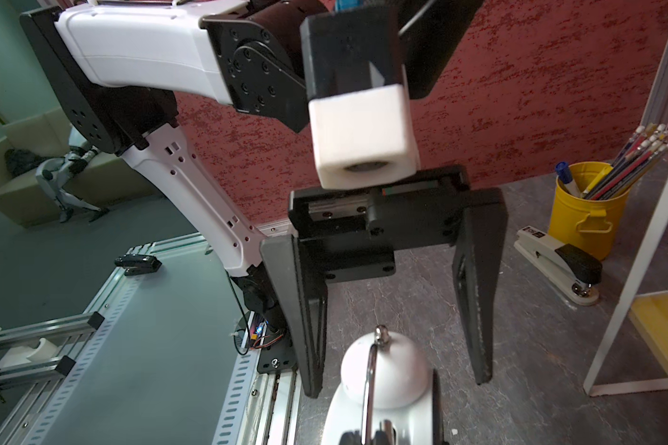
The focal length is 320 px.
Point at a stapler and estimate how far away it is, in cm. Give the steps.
Position in the image: (566, 264)
Endpoints: (518, 231), (596, 288)
Size in the image = √((596 - 518)² + (288 - 231)²) = 97 px
Actual size ≈ 14.5 cm
Depth = focal length × actual size / size in the image = 320 × 14.5 / 97 = 47.8 cm
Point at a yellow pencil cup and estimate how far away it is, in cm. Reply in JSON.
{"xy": [582, 221], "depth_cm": 45.6}
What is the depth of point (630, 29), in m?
0.562
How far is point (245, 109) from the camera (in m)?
0.241
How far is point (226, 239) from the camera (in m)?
0.427
